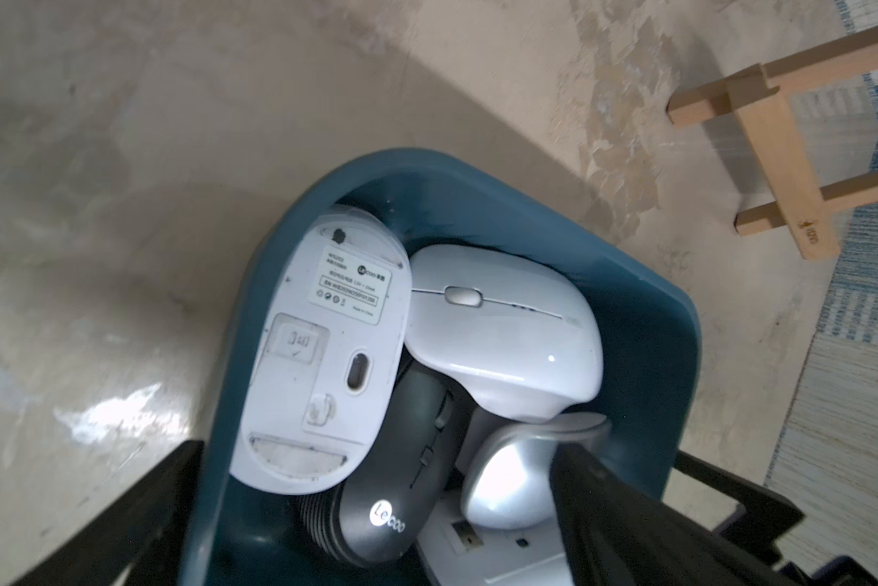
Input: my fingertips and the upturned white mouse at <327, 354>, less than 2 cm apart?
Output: no
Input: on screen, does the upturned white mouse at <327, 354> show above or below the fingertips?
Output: above
